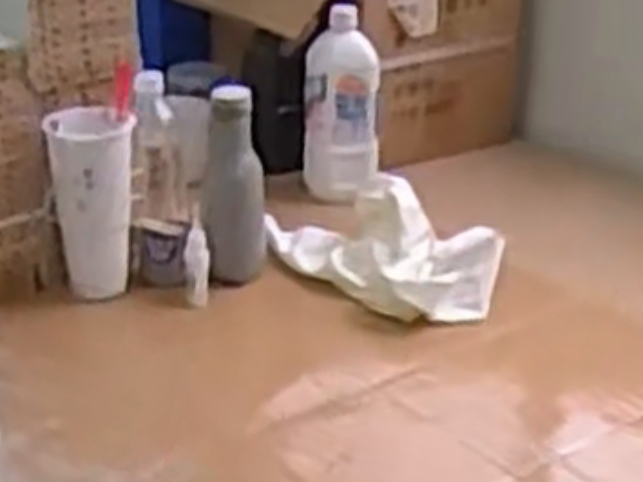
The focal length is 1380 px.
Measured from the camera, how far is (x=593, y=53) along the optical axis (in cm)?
176.9

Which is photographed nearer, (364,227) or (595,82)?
(364,227)

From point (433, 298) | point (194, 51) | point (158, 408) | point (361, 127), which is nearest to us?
point (158, 408)

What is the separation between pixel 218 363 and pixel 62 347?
0.498ft

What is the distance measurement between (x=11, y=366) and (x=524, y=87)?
870 millimetres

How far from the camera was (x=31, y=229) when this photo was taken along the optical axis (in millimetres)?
1401

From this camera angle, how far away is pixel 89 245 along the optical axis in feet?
4.544

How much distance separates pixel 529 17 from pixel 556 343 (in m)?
0.624

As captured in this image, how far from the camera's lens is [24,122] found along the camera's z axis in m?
1.364

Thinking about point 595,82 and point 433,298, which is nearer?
point 433,298

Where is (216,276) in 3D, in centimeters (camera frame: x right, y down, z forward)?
(-10.9, 3.7, 142.8)

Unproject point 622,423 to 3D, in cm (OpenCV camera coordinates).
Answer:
(26.7, 16.2, 122.5)

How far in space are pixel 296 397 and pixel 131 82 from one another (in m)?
0.388

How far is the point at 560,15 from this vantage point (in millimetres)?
1795

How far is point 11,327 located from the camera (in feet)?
4.427

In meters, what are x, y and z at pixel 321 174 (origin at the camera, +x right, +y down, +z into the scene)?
(0.000, -0.079, 1.658)

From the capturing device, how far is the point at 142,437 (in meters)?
1.164

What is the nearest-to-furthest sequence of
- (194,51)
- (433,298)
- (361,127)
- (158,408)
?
1. (158,408)
2. (433,298)
3. (361,127)
4. (194,51)

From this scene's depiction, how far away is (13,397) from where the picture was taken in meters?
1.201

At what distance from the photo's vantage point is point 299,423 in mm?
1198

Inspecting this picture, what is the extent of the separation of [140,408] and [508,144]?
80.8 centimetres

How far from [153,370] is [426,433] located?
0.270 m
